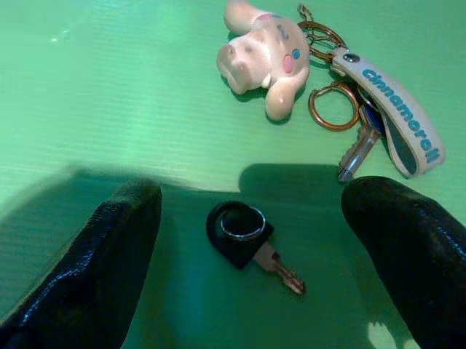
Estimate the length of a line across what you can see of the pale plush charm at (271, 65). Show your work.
Physical size ≈ 3.7 cm
Endpoints: (223, 45), (306, 80)
Apparent size = √((306 - 223)² + (80 - 45)²) = 90 px
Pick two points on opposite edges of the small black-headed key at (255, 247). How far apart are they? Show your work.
Physical size ≈ 4.3 cm
Endpoints: (215, 207), (302, 294)
Apparent size = √((302 - 215)² + (294 - 207)²) = 123 px
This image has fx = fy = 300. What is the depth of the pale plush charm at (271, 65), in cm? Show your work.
Depth = focal length · physical size / apparent size = 300 · 3.7 / 90 = 12.3 cm
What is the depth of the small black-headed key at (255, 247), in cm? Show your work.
Depth = focal length · physical size / apparent size = 300 · 4.3 / 123 = 10.5 cm
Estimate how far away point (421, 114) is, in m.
0.111
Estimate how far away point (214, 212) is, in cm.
10.9
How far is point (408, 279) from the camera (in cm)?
7.1
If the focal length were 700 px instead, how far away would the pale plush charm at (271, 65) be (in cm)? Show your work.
Depth = focal length · physical size / apparent size = 700 · 3.7 / 90 = 28.8 cm
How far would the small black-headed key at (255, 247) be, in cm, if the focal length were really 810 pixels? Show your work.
Depth = focal length · physical size / apparent size = 810 · 4.3 / 123 = 28.3 cm
